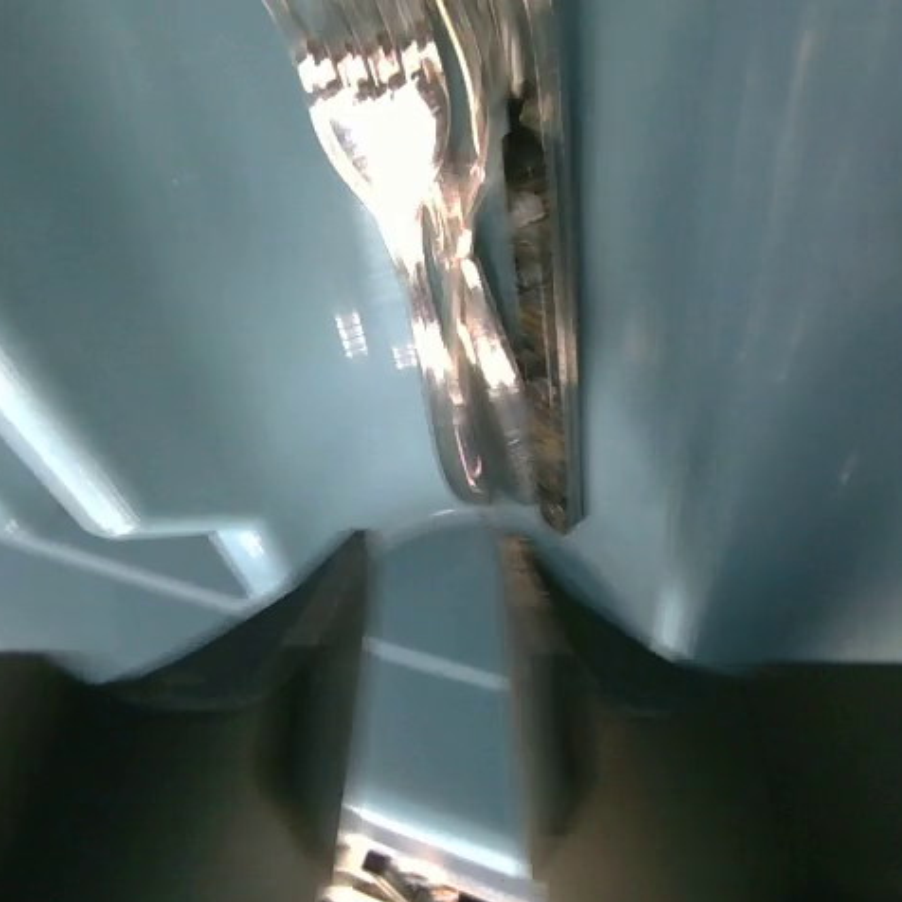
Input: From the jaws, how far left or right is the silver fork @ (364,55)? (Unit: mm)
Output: left 10 millimetres
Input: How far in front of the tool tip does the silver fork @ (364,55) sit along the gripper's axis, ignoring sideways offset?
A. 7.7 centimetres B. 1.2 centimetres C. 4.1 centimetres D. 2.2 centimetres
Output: C
